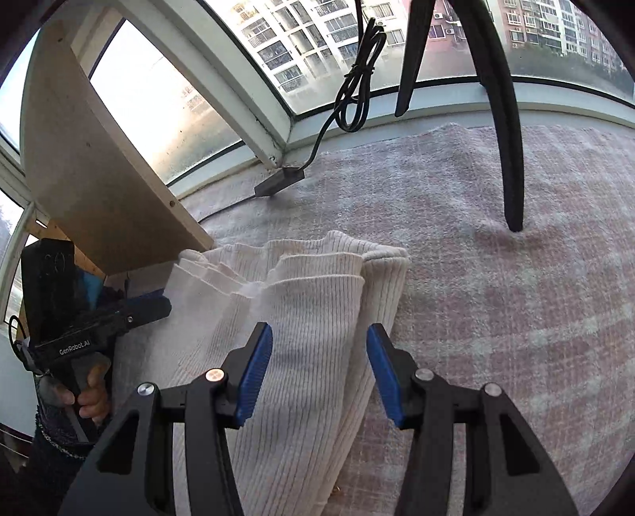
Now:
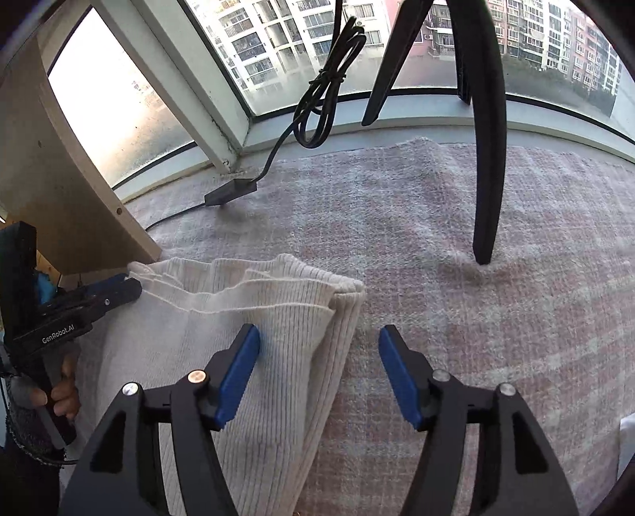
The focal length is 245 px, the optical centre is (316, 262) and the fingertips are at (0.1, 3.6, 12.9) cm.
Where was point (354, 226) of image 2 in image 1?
[396, 204]
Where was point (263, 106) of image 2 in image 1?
[301, 107]
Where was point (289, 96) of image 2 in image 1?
[323, 97]
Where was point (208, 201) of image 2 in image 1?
[258, 192]
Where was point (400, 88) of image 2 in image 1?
[425, 80]
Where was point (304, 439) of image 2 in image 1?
[345, 412]
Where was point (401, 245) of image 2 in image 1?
[439, 218]
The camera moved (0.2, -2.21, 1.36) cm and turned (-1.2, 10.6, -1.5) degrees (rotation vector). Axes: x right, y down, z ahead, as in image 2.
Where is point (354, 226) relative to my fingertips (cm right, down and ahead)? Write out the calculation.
In image 1: (396, 204)
Lens distortion: too large to triangulate
Depth by eye ≈ 17.5 cm
Right of the camera = (x - centre x) × depth / focal length = (354 - 316) × 17.5 / 245 = 2.7 cm
Down from the camera = (y - centre y) × depth / focal length = (226 - 262) × 17.5 / 245 = -2.6 cm
From the fingertips = (right, down, depth) - fingertips = (2.7, -2.6, 17.5) - (0.1, 3.6, 12.9) = (2.6, -6.2, 4.6) cm
Between the fingers? no
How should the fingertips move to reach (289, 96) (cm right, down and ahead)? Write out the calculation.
In image 1: (323, 97)
Lens distortion: too large to triangulate
Depth by eye ≈ 22.6 cm
Right of the camera ≈ -3.1 cm
Down from the camera ≈ -18.5 cm
From the fingertips = (right, down, depth) - fingertips = (-3.1, -18.5, 22.6) - (0.1, 3.6, 12.9) = (-3.2, -22.1, 9.7) cm
Between the fingers? no
